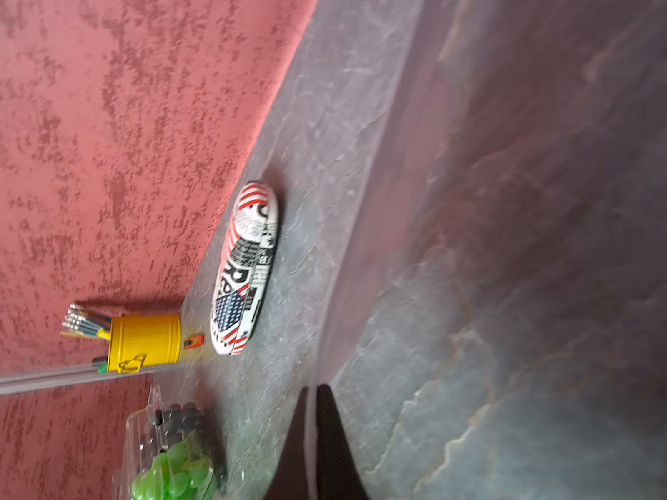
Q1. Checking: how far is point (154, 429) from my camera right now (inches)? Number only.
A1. 12.6

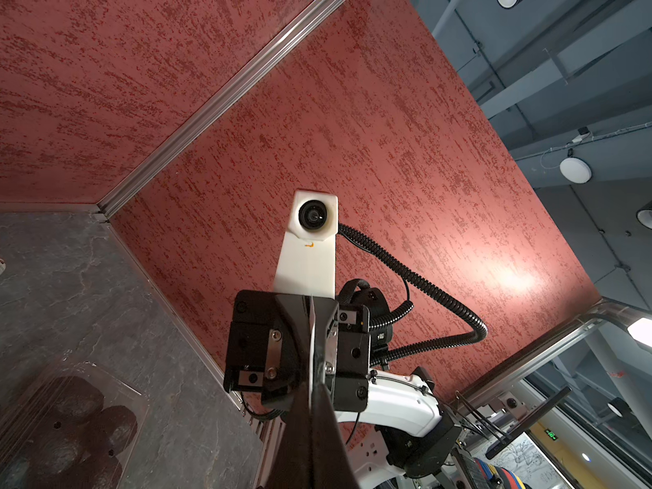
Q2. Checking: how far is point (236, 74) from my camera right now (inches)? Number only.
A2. 26.5

